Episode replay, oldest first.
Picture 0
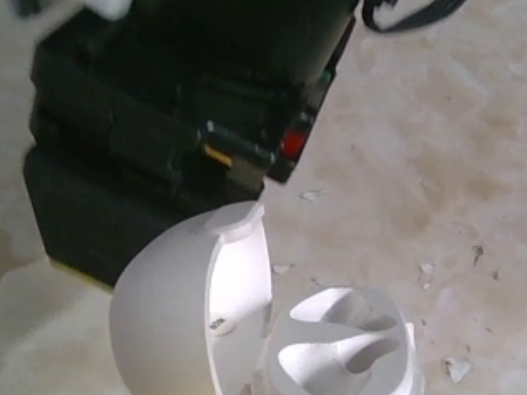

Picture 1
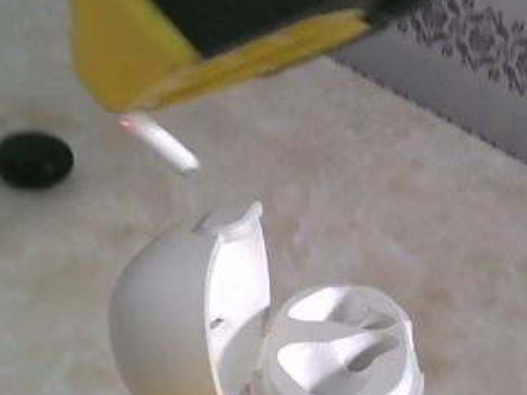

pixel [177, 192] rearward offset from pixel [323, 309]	38.1 cm
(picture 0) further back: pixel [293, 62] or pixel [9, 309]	pixel [9, 309]
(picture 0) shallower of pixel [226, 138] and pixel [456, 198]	pixel [226, 138]
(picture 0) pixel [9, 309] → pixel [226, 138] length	15.3 cm
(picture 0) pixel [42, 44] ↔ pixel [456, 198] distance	28.2 cm
